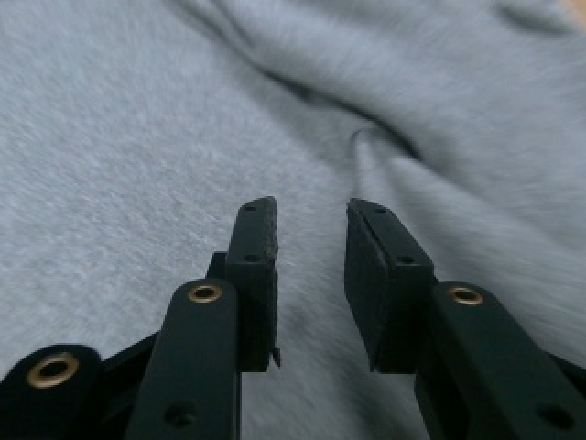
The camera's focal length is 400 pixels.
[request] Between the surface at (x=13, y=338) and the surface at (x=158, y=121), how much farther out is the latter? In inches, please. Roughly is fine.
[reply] 2 inches
